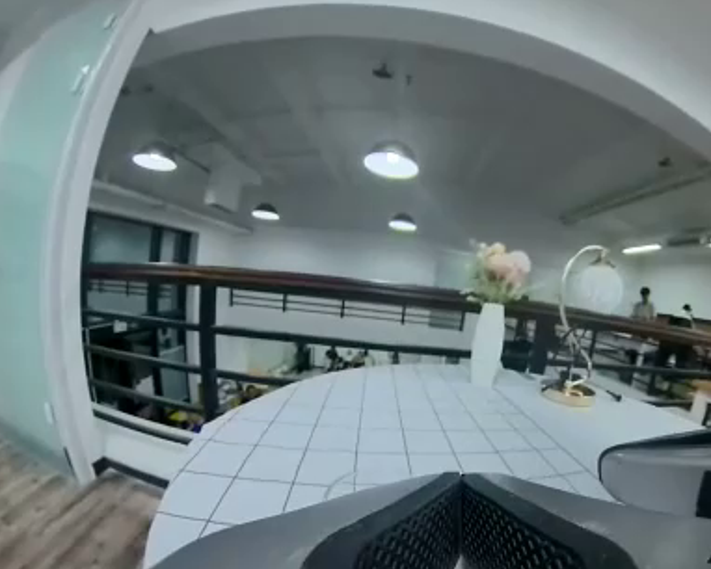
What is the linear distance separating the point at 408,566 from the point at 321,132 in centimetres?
435.7

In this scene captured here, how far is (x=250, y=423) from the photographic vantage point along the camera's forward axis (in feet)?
1.30

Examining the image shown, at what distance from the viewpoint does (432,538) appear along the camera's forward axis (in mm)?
67

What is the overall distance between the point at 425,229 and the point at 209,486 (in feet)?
17.42

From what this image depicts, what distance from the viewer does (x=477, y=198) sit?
15.129ft

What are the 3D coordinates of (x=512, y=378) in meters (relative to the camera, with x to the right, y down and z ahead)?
(0.424, 0.256, 0.661)

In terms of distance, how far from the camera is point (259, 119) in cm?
368.5

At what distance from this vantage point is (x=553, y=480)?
9.06 inches

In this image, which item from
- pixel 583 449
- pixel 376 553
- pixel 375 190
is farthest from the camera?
pixel 375 190

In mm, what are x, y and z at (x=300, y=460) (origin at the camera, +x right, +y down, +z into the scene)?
(-77, 203, 308)

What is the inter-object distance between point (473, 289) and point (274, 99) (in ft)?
11.84

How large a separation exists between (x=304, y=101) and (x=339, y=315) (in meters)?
3.45

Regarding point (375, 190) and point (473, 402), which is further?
point (375, 190)

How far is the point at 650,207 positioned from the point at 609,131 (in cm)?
216.6

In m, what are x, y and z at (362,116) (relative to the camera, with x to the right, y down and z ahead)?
(-0.021, -2.051, 3.384)

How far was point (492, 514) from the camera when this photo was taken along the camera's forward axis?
0.06 meters

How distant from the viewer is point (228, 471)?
278mm

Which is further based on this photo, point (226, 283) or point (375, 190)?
point (375, 190)

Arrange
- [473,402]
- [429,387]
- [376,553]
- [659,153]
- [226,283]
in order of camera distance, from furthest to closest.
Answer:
[659,153]
[226,283]
[429,387]
[473,402]
[376,553]

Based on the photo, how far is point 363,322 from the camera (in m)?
5.34

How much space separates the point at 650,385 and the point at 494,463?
151.85 inches

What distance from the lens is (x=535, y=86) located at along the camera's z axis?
210.6cm

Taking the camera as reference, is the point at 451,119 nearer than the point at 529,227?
Yes
